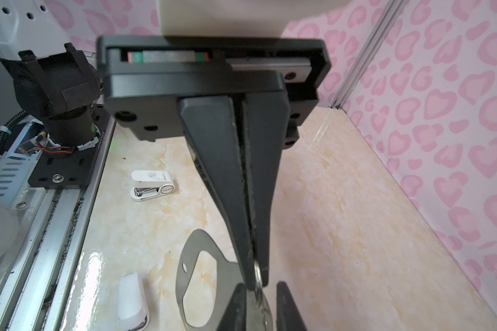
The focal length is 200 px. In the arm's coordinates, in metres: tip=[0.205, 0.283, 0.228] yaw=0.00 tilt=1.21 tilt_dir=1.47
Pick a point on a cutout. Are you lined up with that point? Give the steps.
Cutout: at (200, 293)
Where the gripper would land, going straight down: (258, 294)
Gap right in the image ≈ -0.022 m
Gap up in the image ≈ 0.051 m
Image right, in the arm's axes = (cos(yaw), sin(yaw)) = (cos(0.00), sin(0.00)) = (1.000, 0.000)
Image up, in the arm's axes = (-sin(yaw), cos(yaw)) = (0.000, 1.000)
Move = gap right × image right + gap up × image up = -0.022 × (1.000, 0.000) + 0.051 × (0.000, 1.000) = (-0.022, 0.051) m
New position = tip + move = (0.205, 0.283) + (-0.022, 0.051) = (0.183, 0.334) m
Length of the move = √((-0.022)² + 0.051²) = 0.056 m
Lined up (within 0.02 m)? 0.056 ≥ 0.02, so no
